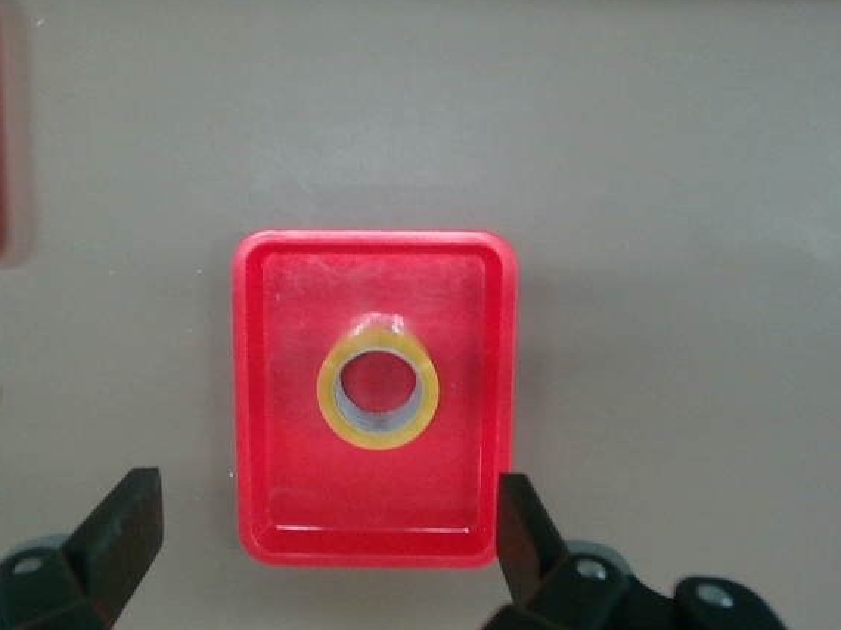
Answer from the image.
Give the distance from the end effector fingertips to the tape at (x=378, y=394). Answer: 0.411 m
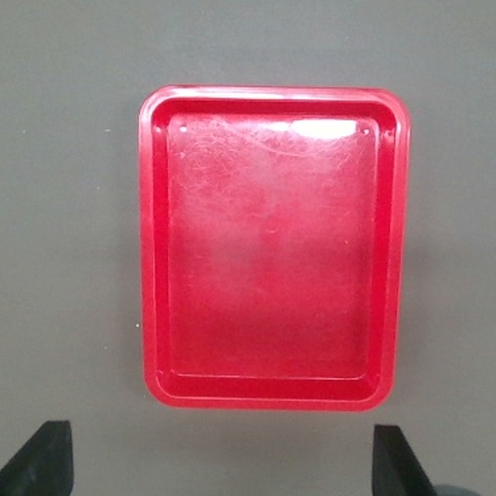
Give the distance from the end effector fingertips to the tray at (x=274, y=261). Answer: 0.387 m
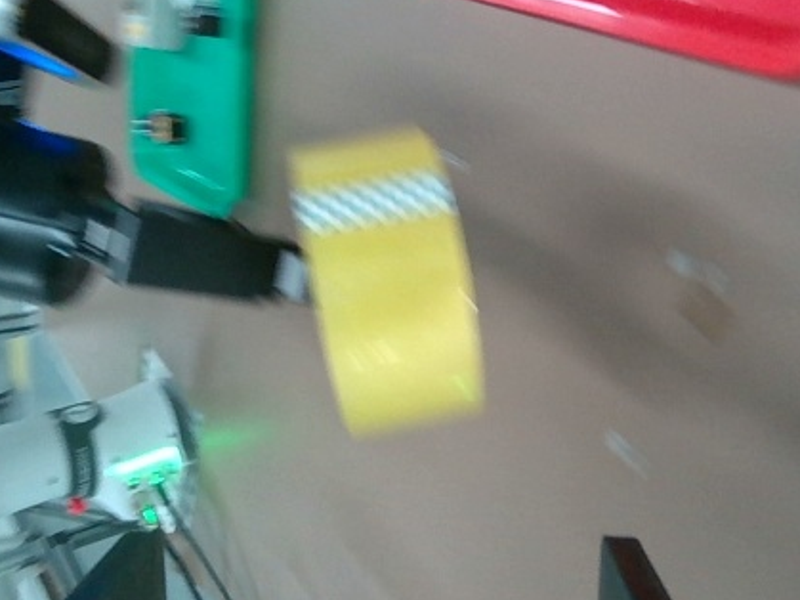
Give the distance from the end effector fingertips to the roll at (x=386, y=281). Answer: 0.116 m
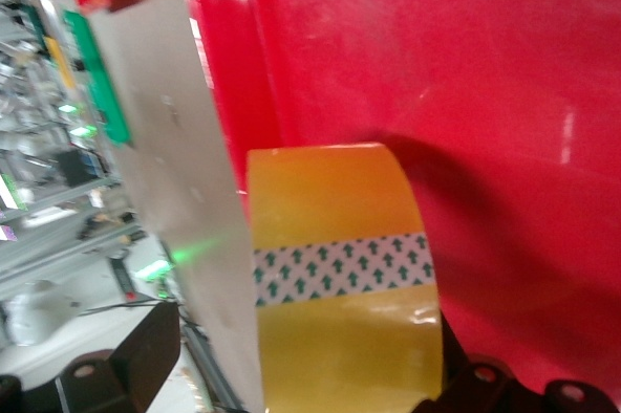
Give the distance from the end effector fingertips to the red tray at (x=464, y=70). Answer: 0.110 m
